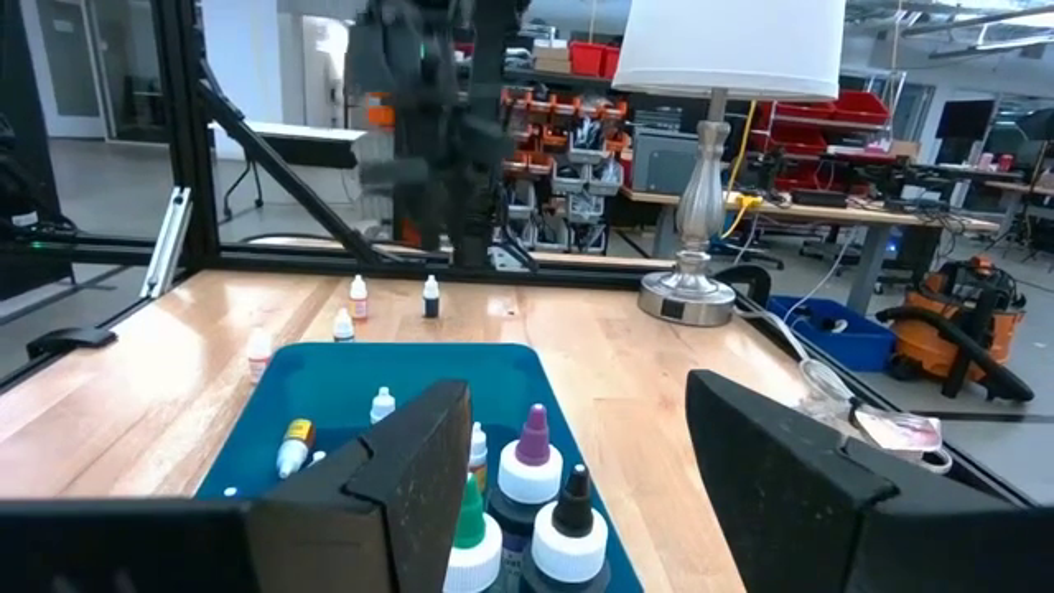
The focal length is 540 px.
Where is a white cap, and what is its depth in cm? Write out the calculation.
Pixel: (568, 557)
Opposite edges: (532, 538), (605, 550)
Span in the image = sqrt((605 - 532)^2 + (550 - 538)^2) = 74 px
Real span: about 2.7 cm
Distance = focal length * real span / span in the image = 540 * 2.7 / 74 = 19.7 cm
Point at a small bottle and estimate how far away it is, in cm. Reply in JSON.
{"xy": [298, 442], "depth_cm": 35.4}
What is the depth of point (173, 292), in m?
0.64
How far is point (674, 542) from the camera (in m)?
0.32
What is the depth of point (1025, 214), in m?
3.87
